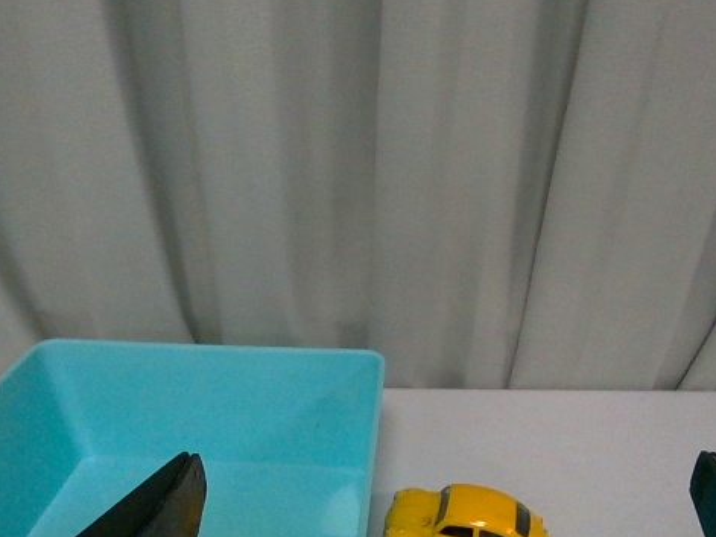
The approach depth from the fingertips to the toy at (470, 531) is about 18.1cm.
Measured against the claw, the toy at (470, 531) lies right.
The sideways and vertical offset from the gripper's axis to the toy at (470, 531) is 4.4cm to the right and 22.2cm down.
